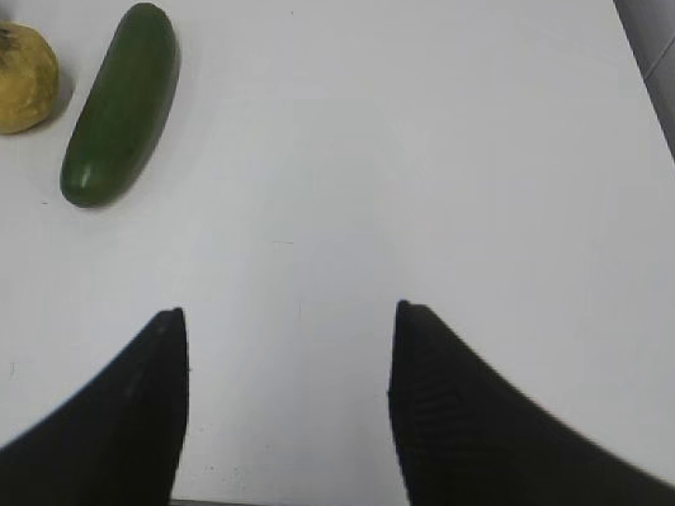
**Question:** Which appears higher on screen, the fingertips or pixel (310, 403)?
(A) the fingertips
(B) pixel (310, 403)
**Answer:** A

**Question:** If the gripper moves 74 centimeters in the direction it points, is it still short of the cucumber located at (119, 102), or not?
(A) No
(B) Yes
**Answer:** A

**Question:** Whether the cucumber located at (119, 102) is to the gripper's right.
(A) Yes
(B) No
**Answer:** B

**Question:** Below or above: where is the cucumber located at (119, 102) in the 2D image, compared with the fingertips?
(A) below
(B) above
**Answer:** B

